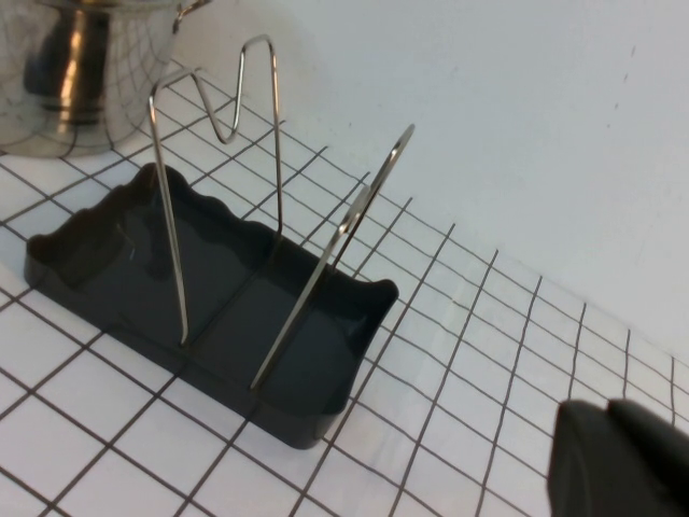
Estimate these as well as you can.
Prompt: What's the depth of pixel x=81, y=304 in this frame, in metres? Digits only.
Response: 0.370

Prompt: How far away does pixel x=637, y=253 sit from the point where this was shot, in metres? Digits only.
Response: 0.600

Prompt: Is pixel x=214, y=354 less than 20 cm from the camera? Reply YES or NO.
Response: NO.

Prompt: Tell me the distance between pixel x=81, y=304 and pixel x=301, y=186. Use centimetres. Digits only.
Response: 25.3

